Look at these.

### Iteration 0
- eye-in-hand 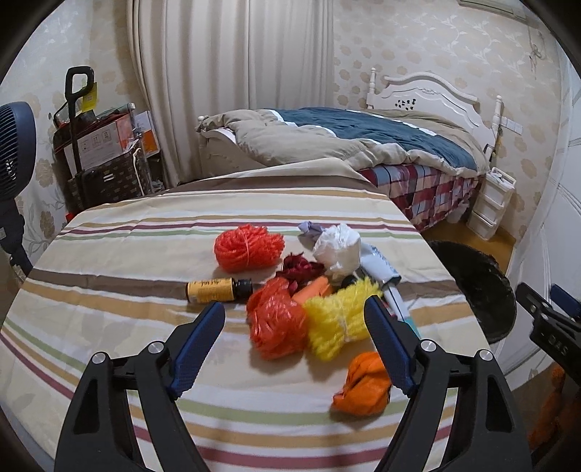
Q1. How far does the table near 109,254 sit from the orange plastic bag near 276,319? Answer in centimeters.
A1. 30.8 cm

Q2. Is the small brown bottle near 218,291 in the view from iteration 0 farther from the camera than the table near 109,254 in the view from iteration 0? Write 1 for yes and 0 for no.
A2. 0

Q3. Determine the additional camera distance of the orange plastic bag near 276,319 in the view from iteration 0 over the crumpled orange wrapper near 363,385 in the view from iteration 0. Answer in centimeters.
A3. 3.6 cm


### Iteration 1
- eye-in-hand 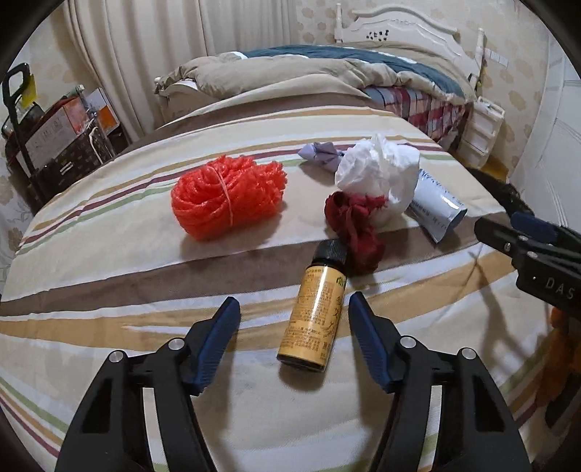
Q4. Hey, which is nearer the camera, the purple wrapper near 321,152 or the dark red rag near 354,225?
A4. The dark red rag

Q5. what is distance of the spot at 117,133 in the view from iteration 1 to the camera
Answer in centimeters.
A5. 112.8 cm


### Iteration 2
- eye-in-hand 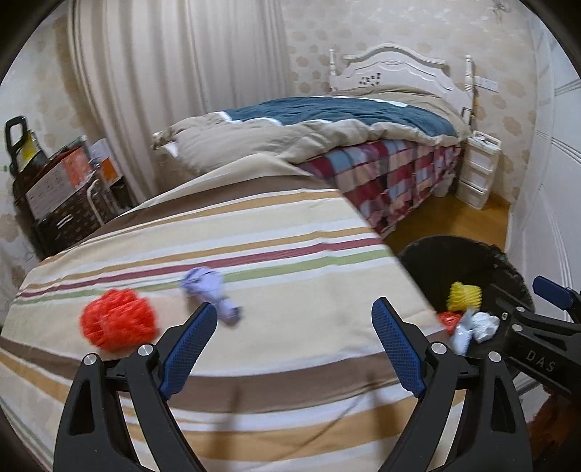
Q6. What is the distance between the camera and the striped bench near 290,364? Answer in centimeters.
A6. 14.0 cm

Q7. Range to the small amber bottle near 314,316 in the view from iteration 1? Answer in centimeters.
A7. 9.7 cm


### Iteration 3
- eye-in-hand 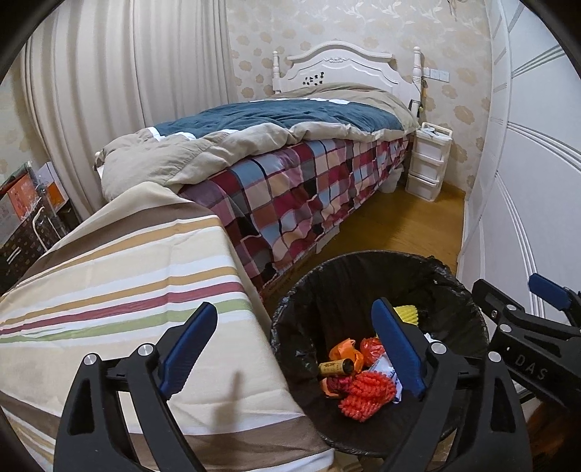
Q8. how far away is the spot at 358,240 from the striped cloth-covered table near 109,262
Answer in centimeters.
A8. 116.1 cm

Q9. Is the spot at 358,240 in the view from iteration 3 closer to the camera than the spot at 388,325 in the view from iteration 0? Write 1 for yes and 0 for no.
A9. 0

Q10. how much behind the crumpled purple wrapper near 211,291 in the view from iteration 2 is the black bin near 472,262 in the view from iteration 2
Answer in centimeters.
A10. 13.6 cm

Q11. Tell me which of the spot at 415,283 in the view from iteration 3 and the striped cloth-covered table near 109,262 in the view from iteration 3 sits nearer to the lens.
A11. The striped cloth-covered table near 109,262 in the view from iteration 3

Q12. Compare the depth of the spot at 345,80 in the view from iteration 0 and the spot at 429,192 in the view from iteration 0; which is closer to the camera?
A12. The spot at 429,192 in the view from iteration 0

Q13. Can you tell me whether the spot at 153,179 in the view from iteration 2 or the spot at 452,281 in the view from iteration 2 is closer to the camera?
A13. The spot at 452,281 in the view from iteration 2

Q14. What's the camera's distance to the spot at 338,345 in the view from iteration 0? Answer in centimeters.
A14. 16.2 cm

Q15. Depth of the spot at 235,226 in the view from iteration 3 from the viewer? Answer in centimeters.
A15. 48.0 cm

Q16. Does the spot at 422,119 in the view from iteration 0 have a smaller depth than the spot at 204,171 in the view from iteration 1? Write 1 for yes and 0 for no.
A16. 0

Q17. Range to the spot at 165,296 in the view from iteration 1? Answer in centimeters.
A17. 12.8 cm

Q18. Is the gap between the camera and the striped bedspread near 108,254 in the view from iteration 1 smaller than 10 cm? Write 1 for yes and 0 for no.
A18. 0

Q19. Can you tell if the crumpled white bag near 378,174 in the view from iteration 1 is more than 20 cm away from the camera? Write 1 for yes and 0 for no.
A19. 0

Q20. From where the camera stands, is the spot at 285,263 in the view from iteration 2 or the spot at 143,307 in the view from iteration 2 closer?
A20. The spot at 143,307 in the view from iteration 2

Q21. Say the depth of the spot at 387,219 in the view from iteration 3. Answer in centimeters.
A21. 134.3 cm

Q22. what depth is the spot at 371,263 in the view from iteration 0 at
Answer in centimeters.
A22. 24.7 cm

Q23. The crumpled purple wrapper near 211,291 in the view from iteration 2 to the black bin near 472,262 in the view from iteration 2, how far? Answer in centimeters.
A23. 42.2 cm

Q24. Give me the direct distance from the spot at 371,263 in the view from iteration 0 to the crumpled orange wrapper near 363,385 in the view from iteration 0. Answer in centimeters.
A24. 14.6 cm

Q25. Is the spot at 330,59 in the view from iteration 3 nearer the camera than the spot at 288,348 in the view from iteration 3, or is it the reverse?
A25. The spot at 288,348 in the view from iteration 3

